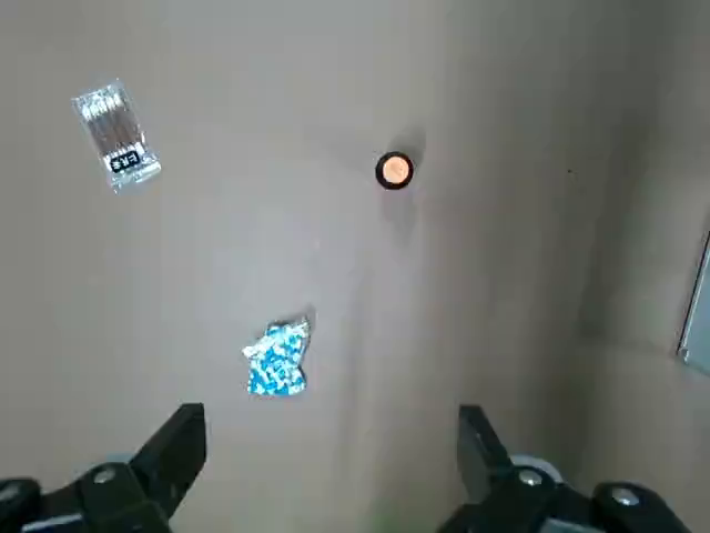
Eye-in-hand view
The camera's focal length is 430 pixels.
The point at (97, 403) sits 65 cm from the camera.
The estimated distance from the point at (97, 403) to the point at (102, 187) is 33 cm.
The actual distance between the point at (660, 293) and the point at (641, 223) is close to 10 cm.
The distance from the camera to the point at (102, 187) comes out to 59 cm.
